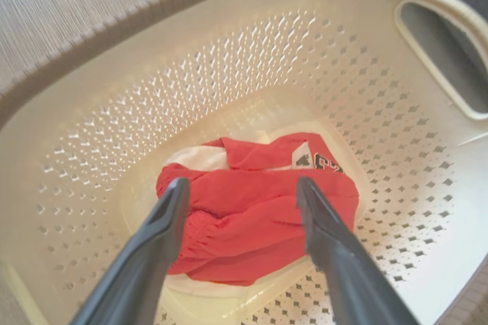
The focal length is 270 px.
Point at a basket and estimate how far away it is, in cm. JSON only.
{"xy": [273, 53], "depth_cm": 23.9}
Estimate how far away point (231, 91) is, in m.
0.265
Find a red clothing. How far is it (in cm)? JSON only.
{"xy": [244, 233], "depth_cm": 21.2}
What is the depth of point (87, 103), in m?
0.165
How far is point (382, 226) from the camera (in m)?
0.243
